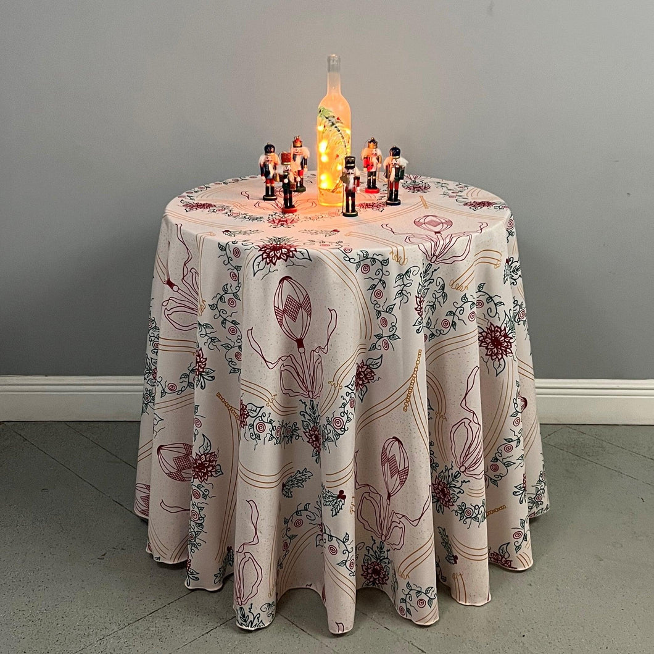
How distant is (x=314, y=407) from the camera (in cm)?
134

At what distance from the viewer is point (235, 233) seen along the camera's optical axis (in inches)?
53.2

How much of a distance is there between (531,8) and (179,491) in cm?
138

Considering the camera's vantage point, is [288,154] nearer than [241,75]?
Yes

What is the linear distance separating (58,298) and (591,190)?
4.84ft

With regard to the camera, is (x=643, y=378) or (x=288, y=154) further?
(x=643, y=378)

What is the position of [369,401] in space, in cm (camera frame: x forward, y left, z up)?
(135, -8, -13)

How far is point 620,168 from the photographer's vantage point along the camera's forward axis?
1.92m

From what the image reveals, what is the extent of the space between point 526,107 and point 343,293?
92 centimetres

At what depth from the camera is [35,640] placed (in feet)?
4.60

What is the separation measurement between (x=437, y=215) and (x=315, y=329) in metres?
0.38

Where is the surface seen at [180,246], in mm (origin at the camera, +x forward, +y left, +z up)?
(1392, 274, 150)

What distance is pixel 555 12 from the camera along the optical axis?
178 cm

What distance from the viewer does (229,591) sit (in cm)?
153

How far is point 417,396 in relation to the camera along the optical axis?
51.4 inches

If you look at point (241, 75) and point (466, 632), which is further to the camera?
point (241, 75)

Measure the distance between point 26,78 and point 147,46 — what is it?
32 centimetres

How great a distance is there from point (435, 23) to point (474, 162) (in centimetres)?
35

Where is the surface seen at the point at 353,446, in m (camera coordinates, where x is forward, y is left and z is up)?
(1.31, -0.05, -0.21)

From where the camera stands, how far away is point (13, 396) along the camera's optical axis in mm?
2160

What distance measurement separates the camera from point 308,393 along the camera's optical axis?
4.37ft
